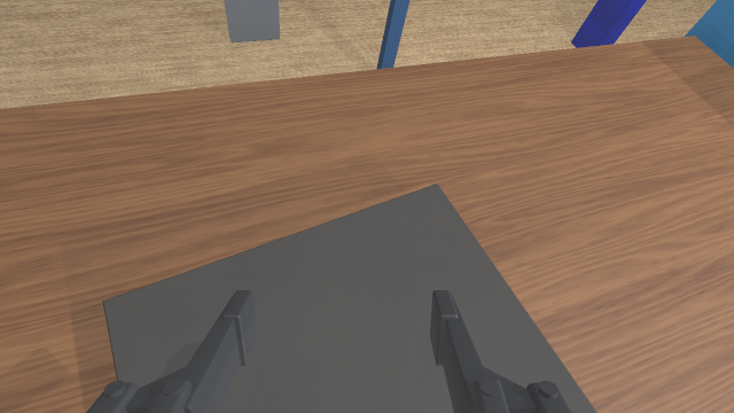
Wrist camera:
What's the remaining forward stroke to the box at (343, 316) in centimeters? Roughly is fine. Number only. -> 9
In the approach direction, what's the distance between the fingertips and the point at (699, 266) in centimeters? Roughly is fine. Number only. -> 21
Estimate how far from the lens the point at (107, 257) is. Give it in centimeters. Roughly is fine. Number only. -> 30
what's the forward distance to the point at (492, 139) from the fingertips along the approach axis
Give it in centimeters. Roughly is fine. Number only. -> 31
